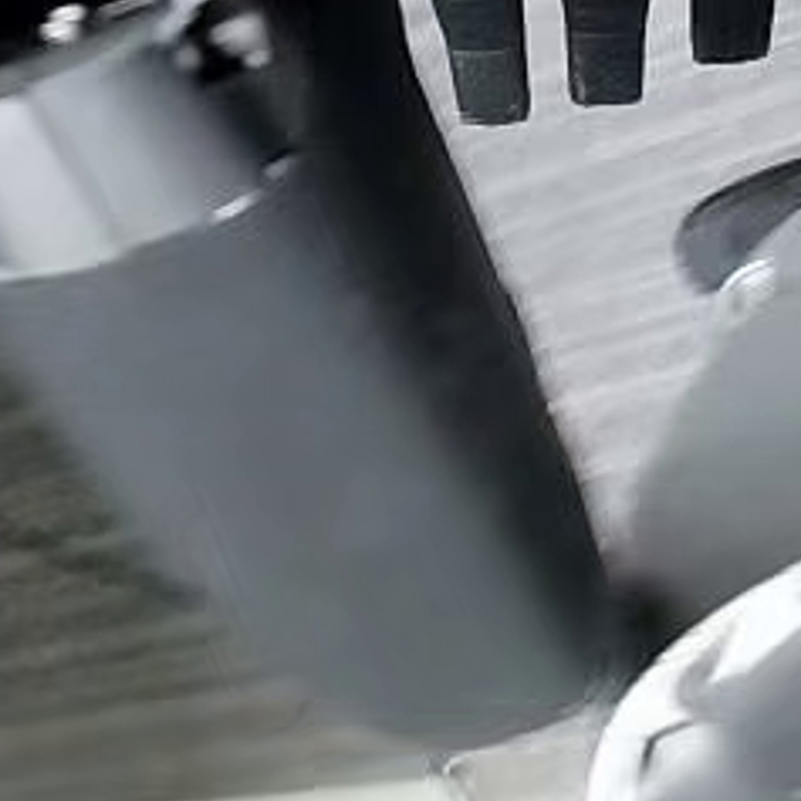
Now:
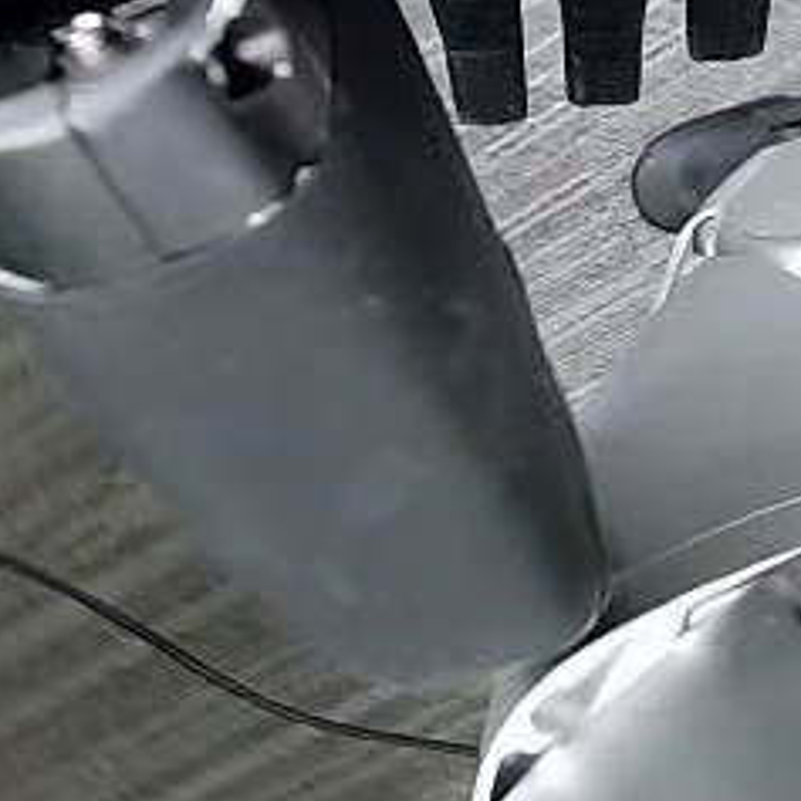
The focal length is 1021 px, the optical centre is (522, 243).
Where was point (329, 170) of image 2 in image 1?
on the gripper
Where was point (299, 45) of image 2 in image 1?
on the gripper
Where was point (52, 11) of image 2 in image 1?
on the gripper
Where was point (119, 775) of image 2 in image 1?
out of view
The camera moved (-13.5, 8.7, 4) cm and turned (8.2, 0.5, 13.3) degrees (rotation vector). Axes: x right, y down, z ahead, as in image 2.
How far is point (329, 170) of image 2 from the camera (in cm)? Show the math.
In image 1: it moves with the camera, so can't triangulate
Estimated depth ≈ 6.6 cm
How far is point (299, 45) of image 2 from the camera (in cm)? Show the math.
In image 1: it moves with the camera, so can't triangulate
Estimated depth ≈ 6.2 cm
